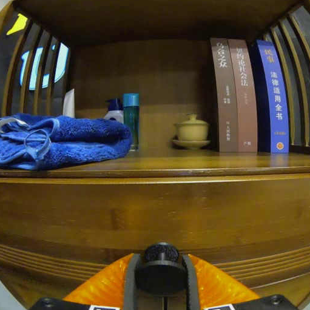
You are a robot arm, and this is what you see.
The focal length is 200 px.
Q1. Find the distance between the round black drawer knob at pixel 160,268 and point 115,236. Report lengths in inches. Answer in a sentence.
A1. In the real scene, the round black drawer knob at pixel 160,268 and point 115,236 are separated by 2 in, point to point.

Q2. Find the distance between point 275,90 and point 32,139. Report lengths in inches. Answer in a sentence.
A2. In the real scene, point 275,90 and point 32,139 are separated by 15 in, point to point.

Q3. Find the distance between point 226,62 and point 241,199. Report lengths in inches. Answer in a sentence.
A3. In the real scene, point 226,62 and point 241,199 are separated by 12 in, point to point.

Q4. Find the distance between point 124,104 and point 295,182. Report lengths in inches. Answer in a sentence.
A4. In the real scene, point 124,104 and point 295,182 are separated by 15 in, point to point.

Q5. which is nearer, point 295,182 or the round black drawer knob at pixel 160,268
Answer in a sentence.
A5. In the depth comparison of point 295,182 and the round black drawer knob at pixel 160,268, the closer one is the round black drawer knob at pixel 160,268.

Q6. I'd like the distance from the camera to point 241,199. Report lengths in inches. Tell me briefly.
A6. The camera sees point 241,199 at a depth of 6 in.

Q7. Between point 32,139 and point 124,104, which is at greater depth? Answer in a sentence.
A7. In terms of distance to the camera, between point 32,139 and point 124,104 the larger belongs to point 124,104.

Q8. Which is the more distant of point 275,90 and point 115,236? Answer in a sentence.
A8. Between point 275,90 and point 115,236, the one lying at greater depth is point 275,90.

